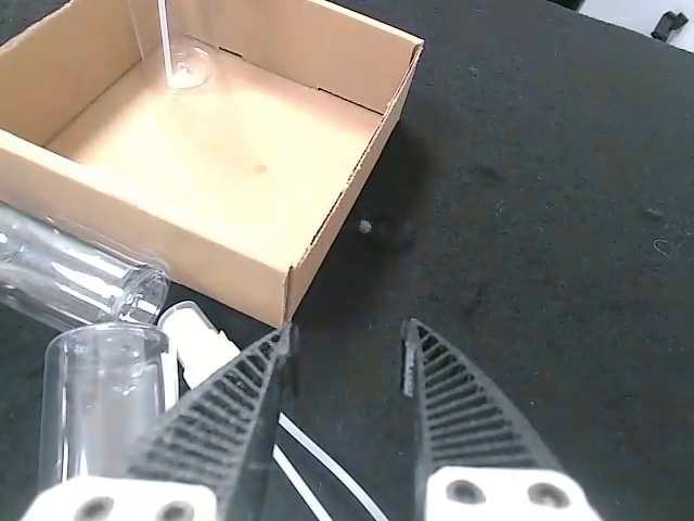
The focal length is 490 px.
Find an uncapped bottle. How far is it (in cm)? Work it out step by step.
Location: (64, 278)
Edges: (52, 326), (86, 243)
Apparent size = √((86 − 52)² + (326 − 243)²) = 90 px
Physical size ≈ 3.9 cm
Depth = focal length × physical size ÷ apparent size = 490 × 3.9 ÷ 90 = 21.2 cm
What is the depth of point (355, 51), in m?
0.290
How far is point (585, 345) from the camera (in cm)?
25.2
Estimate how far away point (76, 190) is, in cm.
20.1
